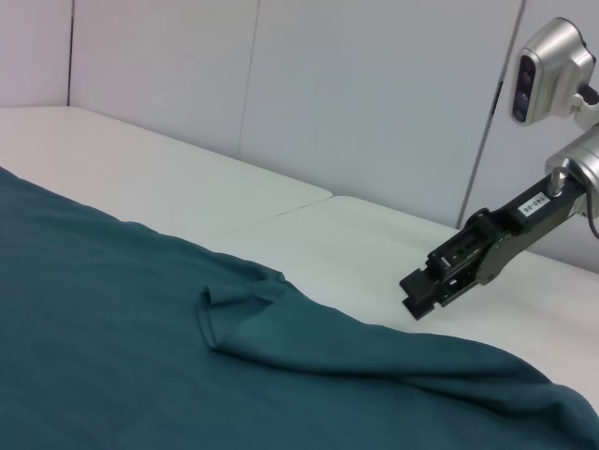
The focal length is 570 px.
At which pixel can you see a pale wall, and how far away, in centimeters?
(282, 84), 90.0 centimeters

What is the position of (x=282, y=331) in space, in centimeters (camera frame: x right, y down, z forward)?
(-0.8, 7.8, 43.6)

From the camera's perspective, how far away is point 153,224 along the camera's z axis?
0.614 meters

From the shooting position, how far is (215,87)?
37.74 inches

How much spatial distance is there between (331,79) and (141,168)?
310 mm

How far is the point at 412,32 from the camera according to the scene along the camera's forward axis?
0.788 meters

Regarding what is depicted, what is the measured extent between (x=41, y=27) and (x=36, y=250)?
2.194 ft

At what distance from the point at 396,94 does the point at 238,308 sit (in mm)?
482

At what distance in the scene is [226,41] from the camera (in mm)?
929

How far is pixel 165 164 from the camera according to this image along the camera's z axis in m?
0.848

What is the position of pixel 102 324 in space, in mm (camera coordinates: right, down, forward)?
(-135, 68, 407)

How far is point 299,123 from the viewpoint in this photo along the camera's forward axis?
90.2cm

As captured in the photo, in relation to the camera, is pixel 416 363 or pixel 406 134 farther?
pixel 406 134

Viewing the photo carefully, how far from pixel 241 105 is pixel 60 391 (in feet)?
2.235

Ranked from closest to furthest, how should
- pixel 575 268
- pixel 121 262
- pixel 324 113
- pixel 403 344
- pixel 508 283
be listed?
1. pixel 403 344
2. pixel 121 262
3. pixel 508 283
4. pixel 575 268
5. pixel 324 113

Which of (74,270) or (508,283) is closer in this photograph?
(74,270)

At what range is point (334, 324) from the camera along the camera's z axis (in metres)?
0.452

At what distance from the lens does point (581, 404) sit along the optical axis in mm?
380
